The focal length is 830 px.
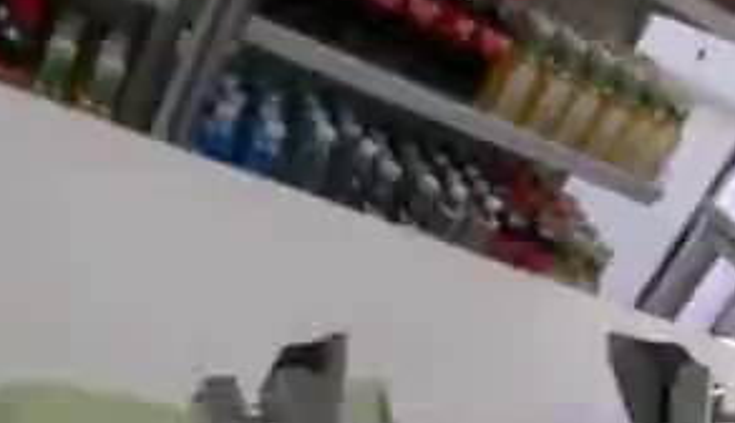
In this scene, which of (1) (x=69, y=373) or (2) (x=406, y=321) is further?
(2) (x=406, y=321)

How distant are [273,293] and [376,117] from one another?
1.19m

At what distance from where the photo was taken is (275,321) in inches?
17.31

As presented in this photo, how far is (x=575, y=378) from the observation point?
553mm

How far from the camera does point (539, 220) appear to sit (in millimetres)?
1585

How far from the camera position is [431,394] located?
0.45 metres

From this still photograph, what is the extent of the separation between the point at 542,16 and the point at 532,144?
22.9 cm

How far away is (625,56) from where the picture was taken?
1.52 m

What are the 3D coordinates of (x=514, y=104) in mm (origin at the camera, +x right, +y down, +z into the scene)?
(264, -191, 1456)

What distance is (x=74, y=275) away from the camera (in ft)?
1.29

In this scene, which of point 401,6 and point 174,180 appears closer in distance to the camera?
point 174,180

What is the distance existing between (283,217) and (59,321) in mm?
205

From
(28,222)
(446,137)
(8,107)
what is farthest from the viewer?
(446,137)

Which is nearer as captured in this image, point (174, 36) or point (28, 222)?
point (28, 222)

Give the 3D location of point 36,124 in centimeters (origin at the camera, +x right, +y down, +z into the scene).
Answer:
(-18.9, -5.1, 49.2)

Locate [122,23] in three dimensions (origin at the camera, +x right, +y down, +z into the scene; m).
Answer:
(-0.394, -0.305, 1.360)

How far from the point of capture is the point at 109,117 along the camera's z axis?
1275 mm

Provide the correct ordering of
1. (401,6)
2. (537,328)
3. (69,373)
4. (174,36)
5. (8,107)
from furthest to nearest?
1. (401,6)
2. (174,36)
3. (537,328)
4. (8,107)
5. (69,373)

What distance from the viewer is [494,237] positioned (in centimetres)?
155.8

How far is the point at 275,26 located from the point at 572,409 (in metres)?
0.88

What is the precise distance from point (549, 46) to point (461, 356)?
1.04 m

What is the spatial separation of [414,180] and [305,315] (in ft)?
3.40

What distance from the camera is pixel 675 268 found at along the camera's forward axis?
1515 mm
